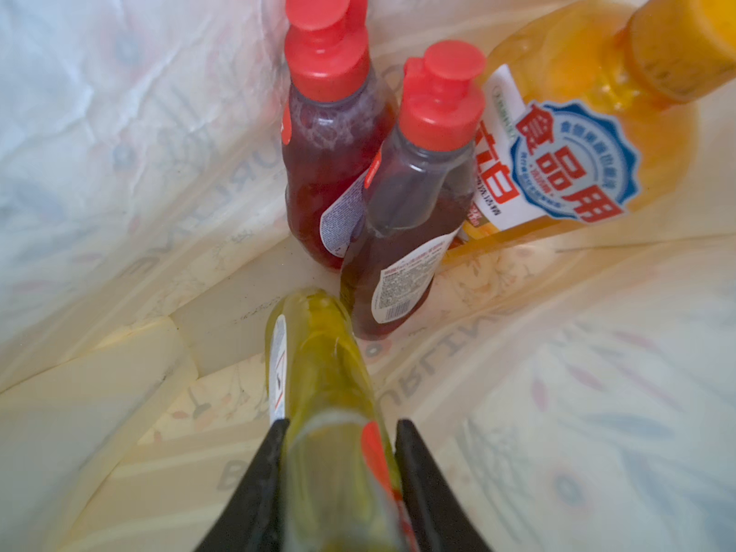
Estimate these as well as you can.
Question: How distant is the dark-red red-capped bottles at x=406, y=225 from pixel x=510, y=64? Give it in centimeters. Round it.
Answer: 7

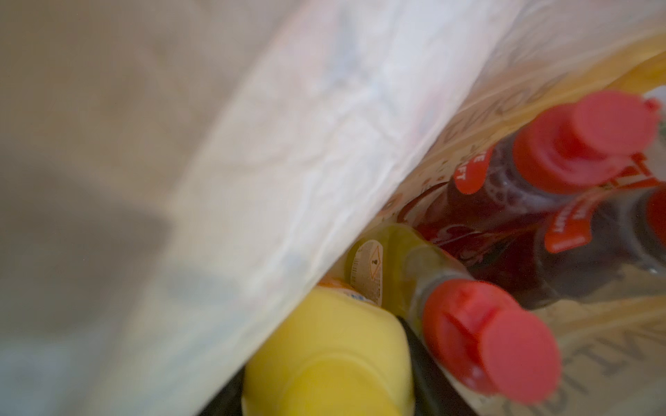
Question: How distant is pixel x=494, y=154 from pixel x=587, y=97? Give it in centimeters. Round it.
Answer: 3

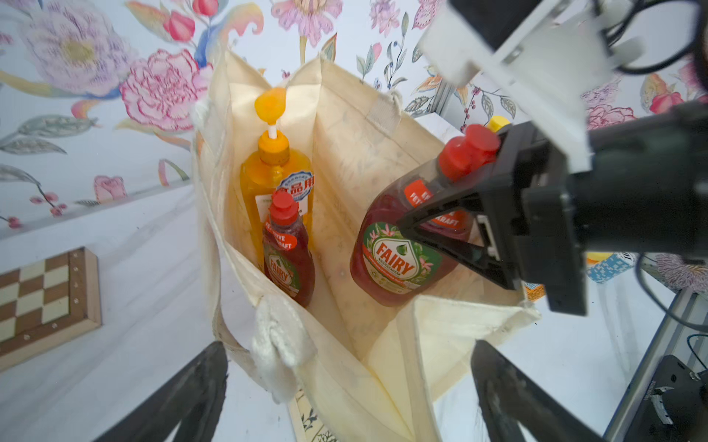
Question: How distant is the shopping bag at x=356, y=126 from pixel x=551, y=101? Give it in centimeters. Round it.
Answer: 20

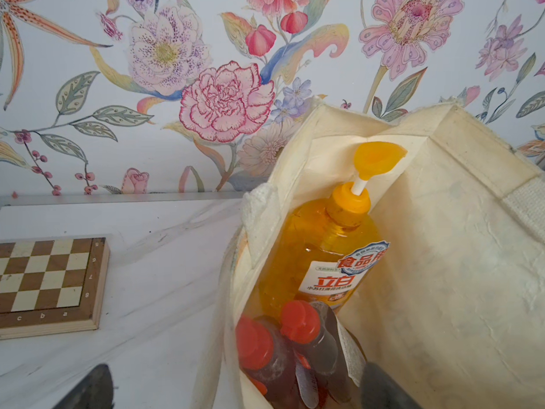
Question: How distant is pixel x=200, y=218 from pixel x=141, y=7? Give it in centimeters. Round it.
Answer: 30

